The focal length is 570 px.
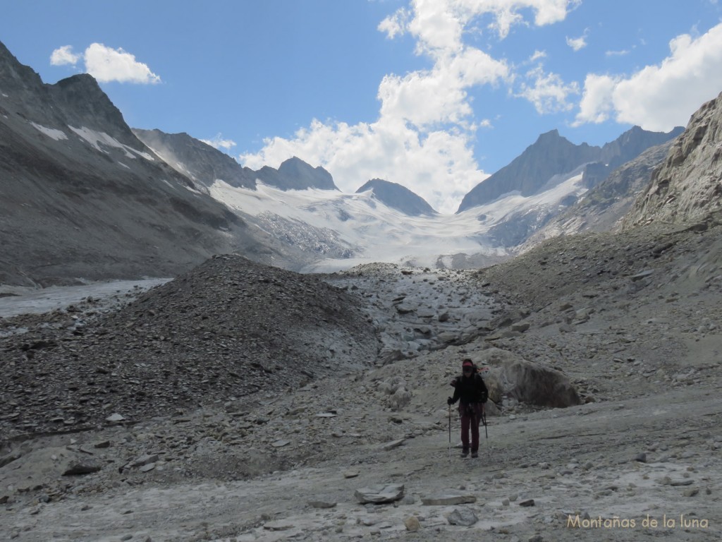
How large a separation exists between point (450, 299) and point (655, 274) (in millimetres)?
10313

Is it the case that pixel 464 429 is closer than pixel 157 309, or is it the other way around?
pixel 464 429

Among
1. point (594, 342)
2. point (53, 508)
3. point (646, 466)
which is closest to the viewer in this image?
point (646, 466)

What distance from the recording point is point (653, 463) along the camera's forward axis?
7.38 m

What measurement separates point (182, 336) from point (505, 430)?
12405 mm

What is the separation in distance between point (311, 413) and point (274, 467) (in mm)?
2810

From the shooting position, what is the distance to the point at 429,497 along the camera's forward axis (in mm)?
6895

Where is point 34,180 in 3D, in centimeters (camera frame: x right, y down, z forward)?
(-4110, -1142, 7138)

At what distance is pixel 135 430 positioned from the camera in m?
13.3

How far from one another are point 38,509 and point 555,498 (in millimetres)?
8013

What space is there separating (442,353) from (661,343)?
6189 mm

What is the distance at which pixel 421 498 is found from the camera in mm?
7082

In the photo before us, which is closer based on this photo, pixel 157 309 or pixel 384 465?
pixel 384 465

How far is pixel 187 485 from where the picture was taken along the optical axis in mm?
9820

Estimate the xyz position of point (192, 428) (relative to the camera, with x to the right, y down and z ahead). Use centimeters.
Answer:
(-382, 358, 1288)

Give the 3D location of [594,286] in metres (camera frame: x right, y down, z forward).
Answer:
(10.38, 0.71, 25.23)

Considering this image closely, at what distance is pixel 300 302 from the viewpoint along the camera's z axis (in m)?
25.1

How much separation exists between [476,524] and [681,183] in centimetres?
3877

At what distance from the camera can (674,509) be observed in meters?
5.50

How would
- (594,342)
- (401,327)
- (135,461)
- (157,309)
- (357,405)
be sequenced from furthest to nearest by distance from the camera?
1. (401,327)
2. (157,309)
3. (594,342)
4. (357,405)
5. (135,461)

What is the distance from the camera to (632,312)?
1891 cm

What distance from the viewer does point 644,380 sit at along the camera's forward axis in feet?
44.3

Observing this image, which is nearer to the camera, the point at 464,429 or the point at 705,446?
the point at 705,446
